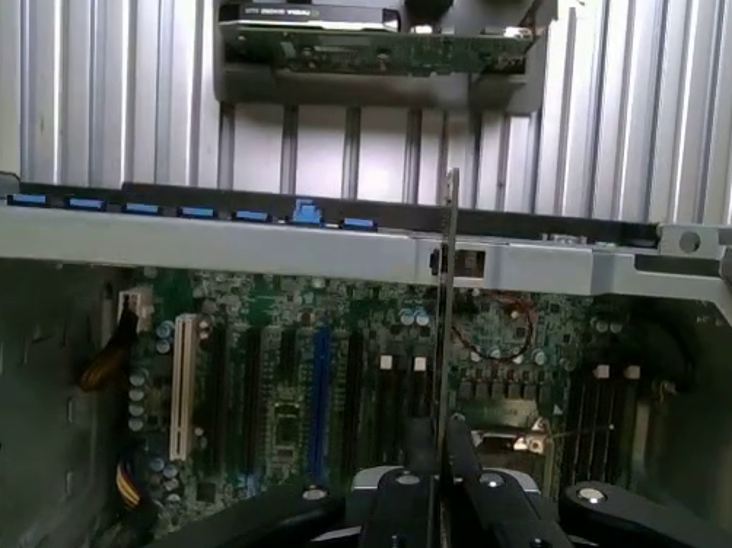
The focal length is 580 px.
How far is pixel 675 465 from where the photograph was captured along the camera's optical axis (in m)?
0.330

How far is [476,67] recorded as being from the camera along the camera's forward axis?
321 mm

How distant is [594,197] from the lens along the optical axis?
377mm

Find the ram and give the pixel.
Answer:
(449,279)

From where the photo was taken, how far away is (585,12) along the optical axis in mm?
368

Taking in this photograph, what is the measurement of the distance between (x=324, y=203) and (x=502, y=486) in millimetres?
265

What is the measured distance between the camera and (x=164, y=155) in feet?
1.185

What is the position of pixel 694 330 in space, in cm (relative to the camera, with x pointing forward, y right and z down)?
(31.7, 18.7, 3.2)

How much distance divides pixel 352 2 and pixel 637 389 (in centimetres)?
30.4

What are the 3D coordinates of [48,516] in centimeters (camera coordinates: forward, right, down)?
(28.5, -15.5, 11.9)

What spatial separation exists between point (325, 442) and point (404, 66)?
233 millimetres

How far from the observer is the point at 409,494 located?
0.104 metres

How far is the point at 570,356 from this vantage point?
1.199ft

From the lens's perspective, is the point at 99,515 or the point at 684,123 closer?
the point at 99,515

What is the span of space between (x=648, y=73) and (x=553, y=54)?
0.219 ft

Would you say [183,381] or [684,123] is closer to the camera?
[183,381]

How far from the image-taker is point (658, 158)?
377 millimetres
